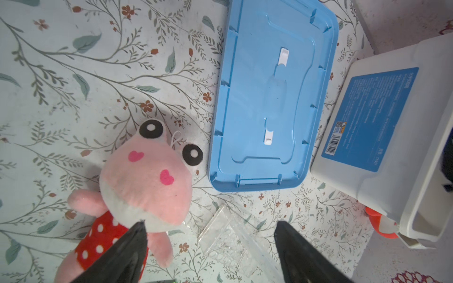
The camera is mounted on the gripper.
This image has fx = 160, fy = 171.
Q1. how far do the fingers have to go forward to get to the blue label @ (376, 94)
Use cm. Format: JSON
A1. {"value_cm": 24.0}

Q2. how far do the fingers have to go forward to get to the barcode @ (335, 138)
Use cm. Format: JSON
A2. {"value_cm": 24.5}

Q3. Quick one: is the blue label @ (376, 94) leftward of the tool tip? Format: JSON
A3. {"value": false}

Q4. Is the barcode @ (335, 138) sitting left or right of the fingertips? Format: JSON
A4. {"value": "right"}

